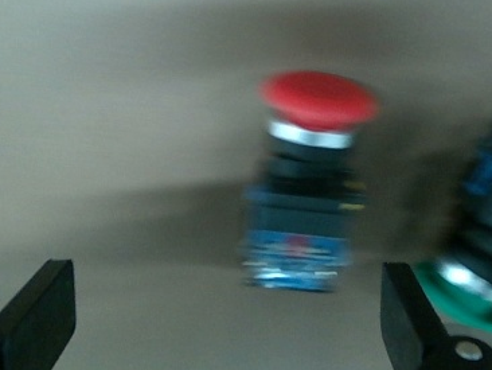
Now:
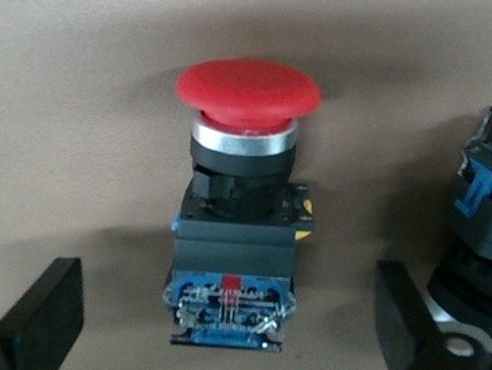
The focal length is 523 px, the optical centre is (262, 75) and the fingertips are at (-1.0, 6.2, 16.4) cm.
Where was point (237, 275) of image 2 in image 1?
[303, 235]
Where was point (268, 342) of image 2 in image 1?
[323, 286]
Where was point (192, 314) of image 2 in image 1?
[262, 262]
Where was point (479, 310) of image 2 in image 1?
[479, 263]
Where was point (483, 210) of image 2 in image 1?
[487, 189]
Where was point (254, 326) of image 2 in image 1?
[314, 273]
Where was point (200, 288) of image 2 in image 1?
[272, 243]
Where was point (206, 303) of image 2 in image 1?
[275, 255]
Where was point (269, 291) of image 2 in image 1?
[328, 248]
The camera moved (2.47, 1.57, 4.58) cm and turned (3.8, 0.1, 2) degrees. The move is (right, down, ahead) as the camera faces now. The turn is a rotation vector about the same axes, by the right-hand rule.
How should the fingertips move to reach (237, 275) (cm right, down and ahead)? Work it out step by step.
Match in image 1: (303, 235)
Lens distortion: small
Corrected for the turn = (303, 235) rotated by (-3.8, -0.1, -2) degrees = (309, 272)
Disparity in x = 309 - 237 = 72 px
Pixels from centre = 309 - 262 = 47 px
Depth = (focal length · move right - pixels from centre · move ahead) / disparity = (523 · 2.47 - 47 · 4.58) / 72 = (1291.81 - 215.26) / 72 = 1076.55 / 72 = 15.0 cm
Right of the camera = (x - centre x) · depth / focal length = (237 - 262) · 15.0 / 523 = -0.7 cm
Down from the camera = (y - centre y) · depth / focal length = (275 - 75) · 15.0 / 523 = 5.7 cm
From the fingertips = (right, down, depth) - fingertips = (-0.7, 5.7, 15.0) - (-1.0, 6.2, 16.4) = (0.3, -0.5, -1.4) cm
Between the fingers? yes
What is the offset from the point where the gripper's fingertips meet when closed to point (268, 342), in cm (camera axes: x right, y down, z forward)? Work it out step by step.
Match in image 1: (323, 286)
Lens distortion: small
Corrected for the turn = (323, 286) rotated by (-3.8, -0.1, -2) degrees = (332, 325)
Disparity in x = 332 - 268 = 64 px
Pixels from centre = 332 - 262 = 70 px
Depth = (focal length · move right - pixels from centre · move ahead) / disparity = (523 · 2.47 - 70 · 4.58) / 64 = (1291.81 - 320.6) / 64 = 971.21 / 64 = 15.2 cm
Right of the camera = (x - centre x) · depth / focal length = (268 - 262) · 15.2 / 523 = 0.2 cm
Down from the camera = (y - centre y) · depth / focal length = (342 - 75) · 15.2 / 523 = 7.8 cm
From the fingertips = (right, down, depth) - fingertips = (0.2, 7.8, 15.2) - (-1.0, 6.2, 16.4) = (1.2, 1.6, -1.2) cm
Between the fingers? maybe
